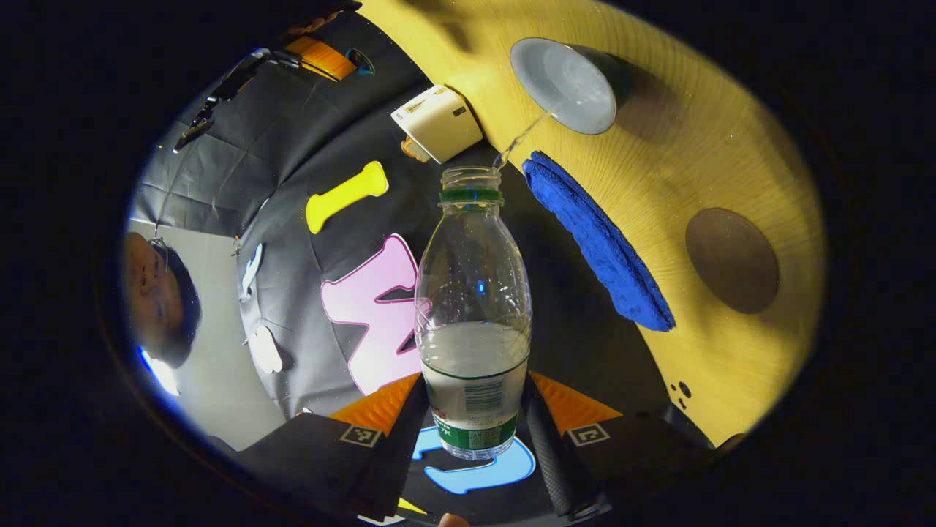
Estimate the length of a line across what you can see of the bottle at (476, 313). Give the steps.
Physical span ≈ 5.4 cm
Edges: (416, 313), (531, 313)
Span in pixels = 531 - 416 = 115 px
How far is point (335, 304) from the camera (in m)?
0.487
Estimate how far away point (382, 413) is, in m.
0.084
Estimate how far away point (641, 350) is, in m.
0.332
